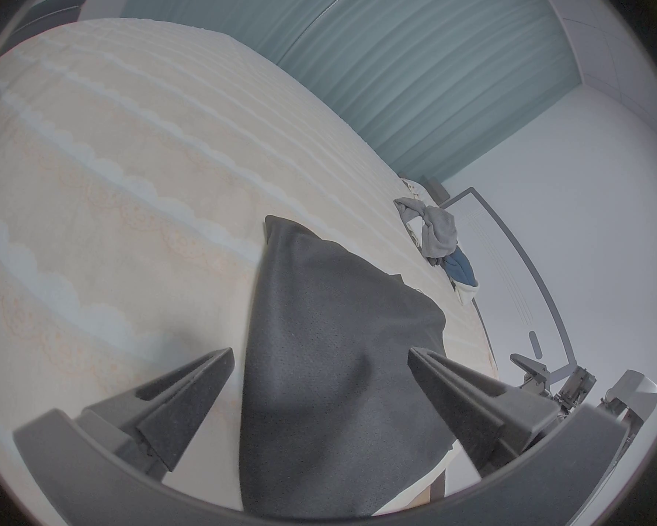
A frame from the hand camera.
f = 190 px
At what distance from the camera does the spot at (190, 237) appear? Use millimeters.
96
Is it the spot at (478, 259) or the spot at (347, 328) that's closer to the camera?
spot at (347, 328)
Tell me the distance between the camera and the spot at (172, 207). Use millimeters.
94
